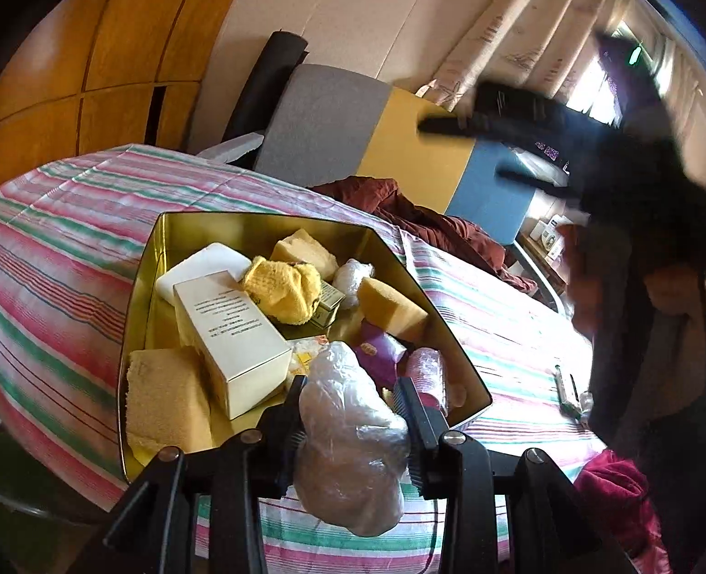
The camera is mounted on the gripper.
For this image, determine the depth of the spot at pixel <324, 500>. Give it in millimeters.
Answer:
69 millimeters
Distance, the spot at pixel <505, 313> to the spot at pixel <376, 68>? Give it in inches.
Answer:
45.4 inches
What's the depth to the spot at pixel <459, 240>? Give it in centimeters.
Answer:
67.2 centimeters
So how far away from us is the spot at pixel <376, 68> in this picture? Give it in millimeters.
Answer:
975 millimeters
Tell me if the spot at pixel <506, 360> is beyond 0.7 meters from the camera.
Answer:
no
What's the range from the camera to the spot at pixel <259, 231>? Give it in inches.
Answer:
12.6 inches
